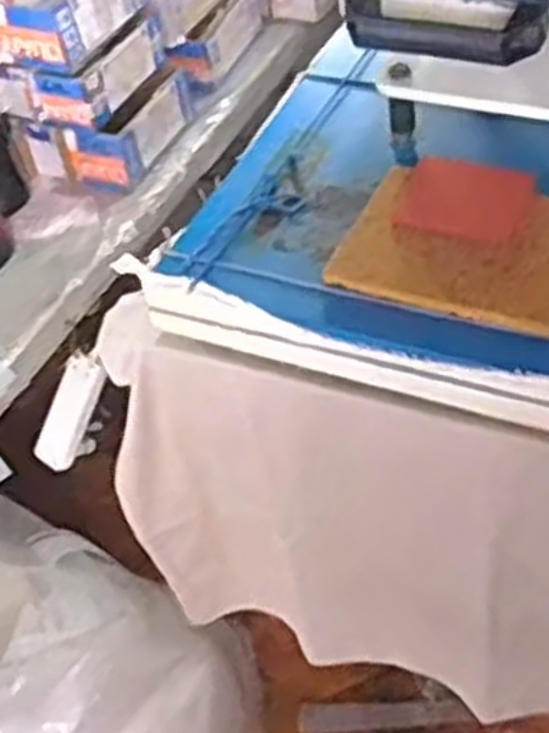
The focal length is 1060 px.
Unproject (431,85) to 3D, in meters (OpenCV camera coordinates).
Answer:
(0.125, -0.223, 0.822)

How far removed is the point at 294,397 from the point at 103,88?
49.7 centimetres

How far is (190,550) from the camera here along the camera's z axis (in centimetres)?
108.0

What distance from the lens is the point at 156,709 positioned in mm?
1214

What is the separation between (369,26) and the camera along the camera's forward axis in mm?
666

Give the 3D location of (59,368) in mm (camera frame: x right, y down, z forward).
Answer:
(-240, 1, 1193)

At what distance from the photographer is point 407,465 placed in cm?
84.0

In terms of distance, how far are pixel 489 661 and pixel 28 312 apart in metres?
0.59

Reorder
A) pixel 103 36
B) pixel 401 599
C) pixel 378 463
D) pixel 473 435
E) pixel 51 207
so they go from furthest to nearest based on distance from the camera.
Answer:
pixel 51 207, pixel 103 36, pixel 401 599, pixel 378 463, pixel 473 435

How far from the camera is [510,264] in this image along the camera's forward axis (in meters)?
0.75

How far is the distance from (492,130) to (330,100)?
0.17 metres

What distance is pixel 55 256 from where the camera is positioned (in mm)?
1200

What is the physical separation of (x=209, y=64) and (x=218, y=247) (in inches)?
23.74

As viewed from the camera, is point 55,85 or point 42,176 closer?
point 55,85

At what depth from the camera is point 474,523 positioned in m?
0.86

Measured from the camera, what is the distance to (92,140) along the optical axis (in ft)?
3.90

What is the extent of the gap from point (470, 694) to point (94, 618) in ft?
1.28

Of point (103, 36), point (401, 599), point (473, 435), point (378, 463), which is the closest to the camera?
point (473, 435)

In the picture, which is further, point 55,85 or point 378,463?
point 55,85

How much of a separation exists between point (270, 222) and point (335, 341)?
130mm

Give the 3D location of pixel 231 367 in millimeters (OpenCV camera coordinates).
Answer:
(-34, 0, 838)

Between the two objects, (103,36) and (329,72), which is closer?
(329,72)

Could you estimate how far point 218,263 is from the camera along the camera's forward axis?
0.80 metres
